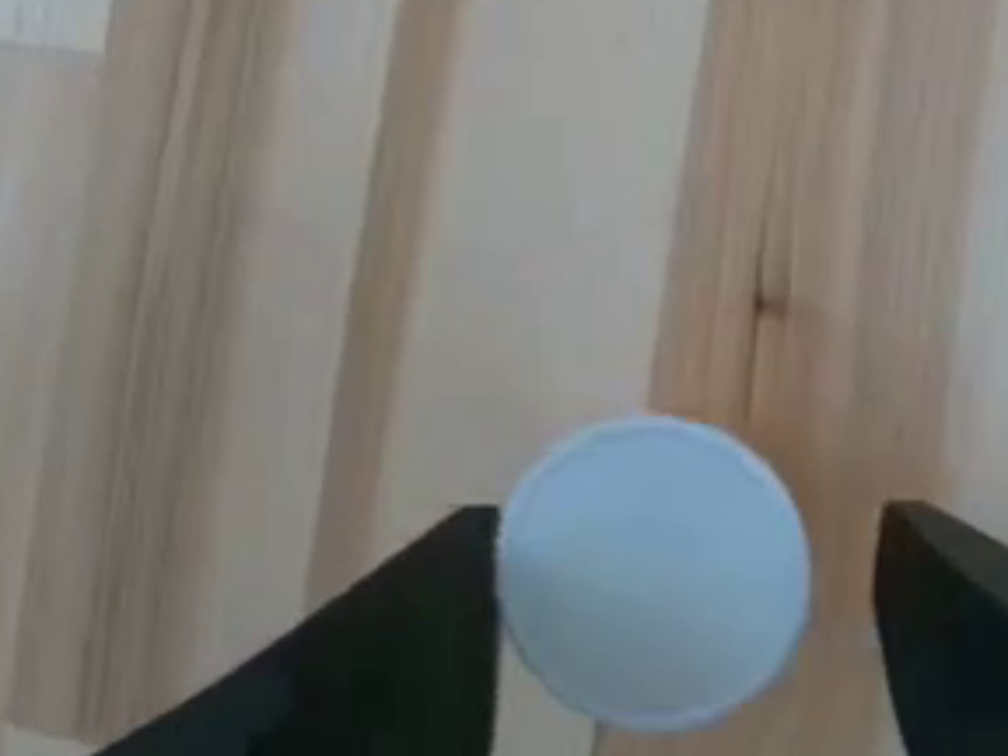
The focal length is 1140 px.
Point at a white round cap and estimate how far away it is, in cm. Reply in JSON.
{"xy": [649, 533], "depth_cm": 9.4}
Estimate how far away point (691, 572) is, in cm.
9.3
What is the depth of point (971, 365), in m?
0.150
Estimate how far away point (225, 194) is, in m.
0.165
